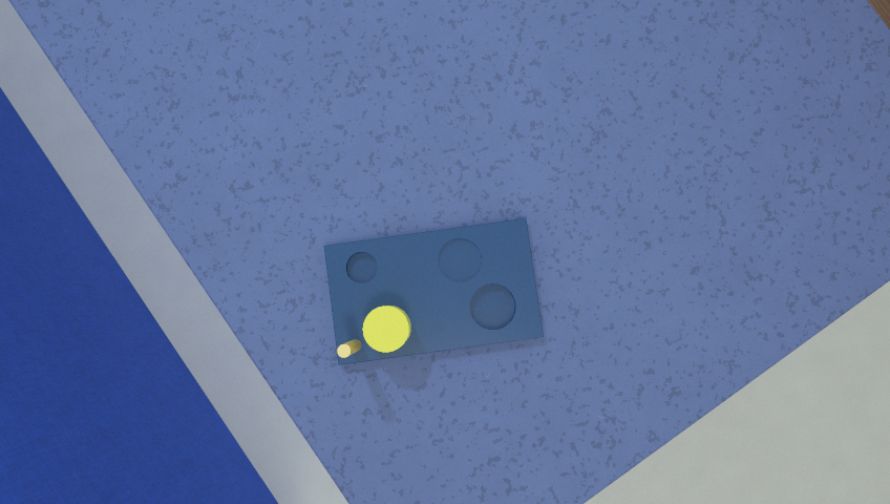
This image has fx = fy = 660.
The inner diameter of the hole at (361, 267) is 25 millimetres.
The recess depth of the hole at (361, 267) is 7 millimetres.
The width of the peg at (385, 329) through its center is 34 millimetres.
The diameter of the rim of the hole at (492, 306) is 36 millimetres.
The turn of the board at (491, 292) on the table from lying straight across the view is 8°.
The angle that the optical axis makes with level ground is 86°.
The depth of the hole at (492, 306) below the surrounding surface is 8 millimetres.
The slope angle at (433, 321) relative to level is 0°.
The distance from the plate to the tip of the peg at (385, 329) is 31 millimetres.
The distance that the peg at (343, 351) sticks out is 59 millimetres.
